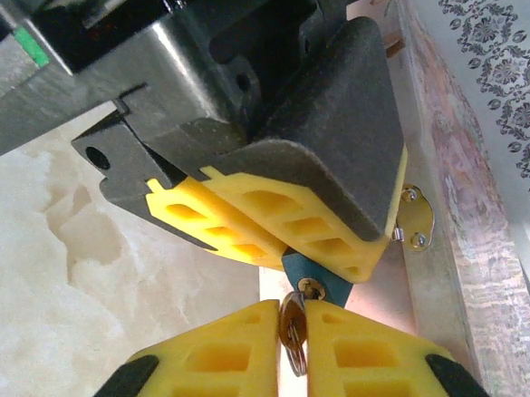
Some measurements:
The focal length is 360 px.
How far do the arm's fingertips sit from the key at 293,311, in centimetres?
0.7 centimetres, roughly.
